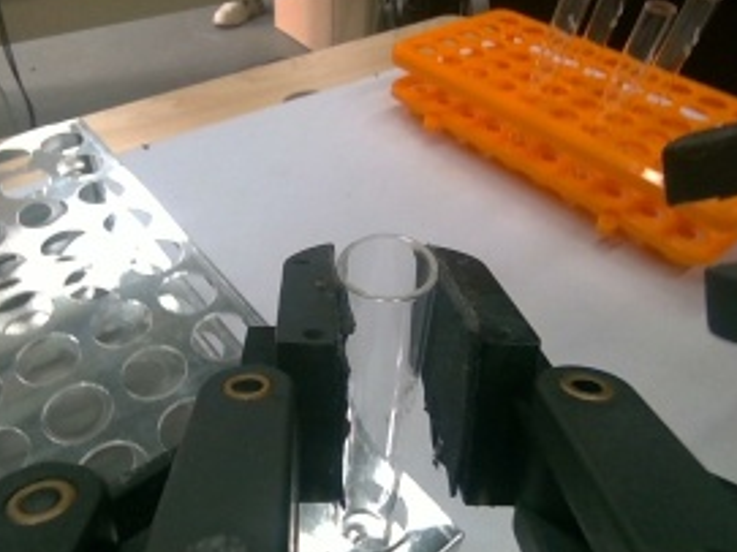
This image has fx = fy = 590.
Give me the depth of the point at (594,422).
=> Somewhere near 0.069 metres.
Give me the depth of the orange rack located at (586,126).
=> Somewhere near 0.348 metres.
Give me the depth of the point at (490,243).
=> Somewhere near 0.340 metres.
